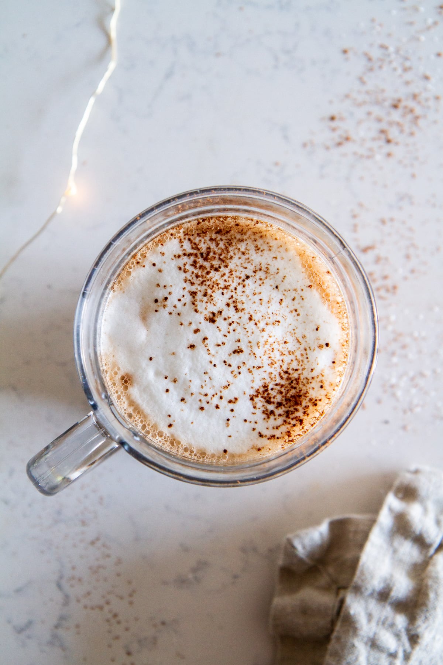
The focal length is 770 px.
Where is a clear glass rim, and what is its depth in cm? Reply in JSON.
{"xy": [98, 380], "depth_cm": 24.0}
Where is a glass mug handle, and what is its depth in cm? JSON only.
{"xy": [70, 455], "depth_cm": 23.0}
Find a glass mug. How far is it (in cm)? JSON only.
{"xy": [93, 381], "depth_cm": 23.9}
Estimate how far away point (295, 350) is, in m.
0.234
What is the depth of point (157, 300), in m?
0.234
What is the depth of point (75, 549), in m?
0.274
